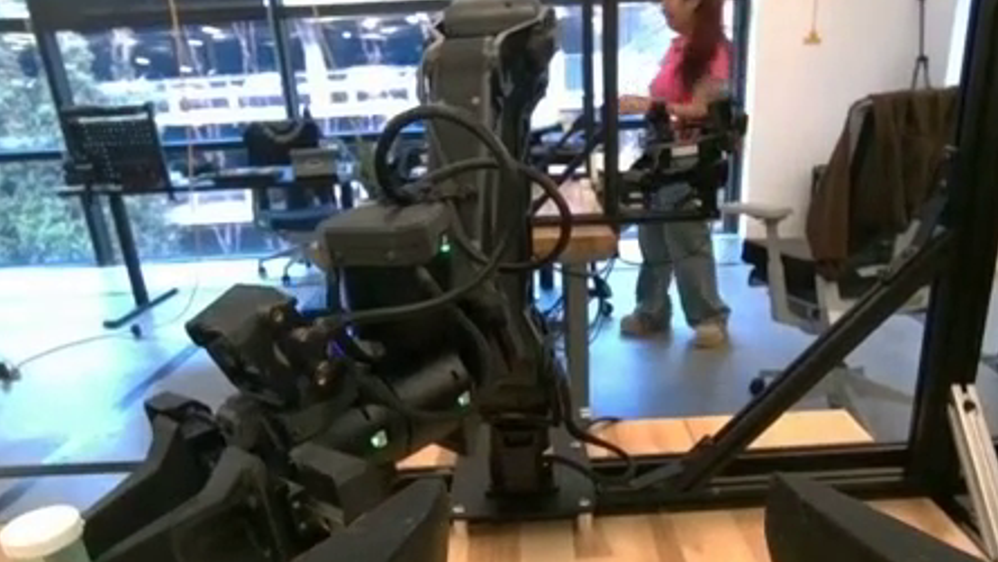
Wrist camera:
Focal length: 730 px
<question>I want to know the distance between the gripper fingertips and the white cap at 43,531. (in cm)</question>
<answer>approximately 29.2 cm</answer>
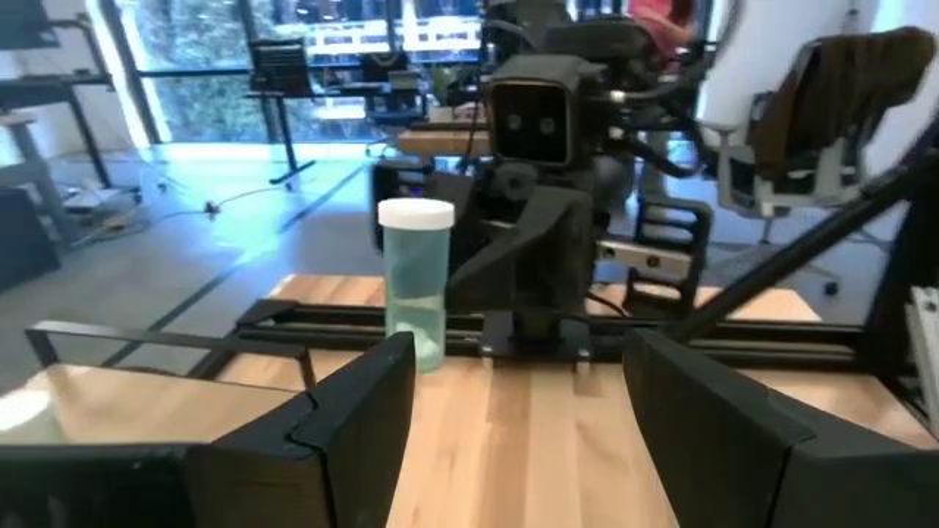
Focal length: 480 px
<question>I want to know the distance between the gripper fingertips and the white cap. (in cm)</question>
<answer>approximately 7.1 cm</answer>
